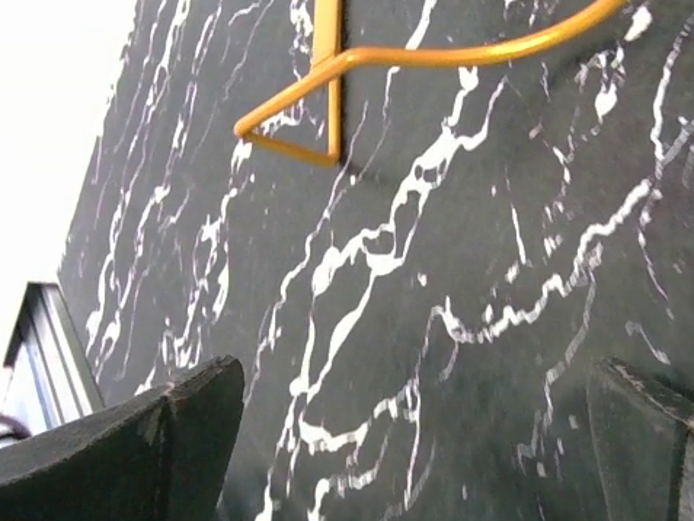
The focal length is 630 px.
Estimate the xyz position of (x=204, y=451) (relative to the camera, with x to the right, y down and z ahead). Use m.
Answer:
(-0.028, 0.038, 0.128)

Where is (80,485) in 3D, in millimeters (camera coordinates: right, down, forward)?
(-34, 30, 87)

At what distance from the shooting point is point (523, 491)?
0.549 ft

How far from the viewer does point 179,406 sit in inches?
4.62

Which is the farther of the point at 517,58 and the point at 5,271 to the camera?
the point at 5,271

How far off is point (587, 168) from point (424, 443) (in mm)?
100

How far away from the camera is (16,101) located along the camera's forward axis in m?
0.539

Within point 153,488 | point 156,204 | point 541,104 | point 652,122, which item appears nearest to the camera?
point 153,488

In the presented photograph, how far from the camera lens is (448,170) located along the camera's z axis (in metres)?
0.213

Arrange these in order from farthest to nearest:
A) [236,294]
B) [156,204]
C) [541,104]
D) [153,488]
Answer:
[156,204] > [236,294] > [541,104] > [153,488]

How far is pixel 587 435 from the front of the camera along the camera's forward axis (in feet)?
0.506

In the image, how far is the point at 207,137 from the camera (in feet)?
1.222

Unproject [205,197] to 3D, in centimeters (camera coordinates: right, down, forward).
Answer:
(-7.5, -3.4, 36.3)

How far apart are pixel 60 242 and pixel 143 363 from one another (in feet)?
0.799

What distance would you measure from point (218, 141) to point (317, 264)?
128mm

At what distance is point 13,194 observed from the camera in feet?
1.863

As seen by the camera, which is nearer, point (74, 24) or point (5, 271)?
point (74, 24)

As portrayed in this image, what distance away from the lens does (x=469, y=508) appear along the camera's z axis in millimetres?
182

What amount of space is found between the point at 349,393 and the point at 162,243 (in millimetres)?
209

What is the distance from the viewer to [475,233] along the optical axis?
19.8 centimetres

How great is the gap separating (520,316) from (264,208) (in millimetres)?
163

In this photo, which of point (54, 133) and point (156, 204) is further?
point (54, 133)

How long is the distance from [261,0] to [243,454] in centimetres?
22.9
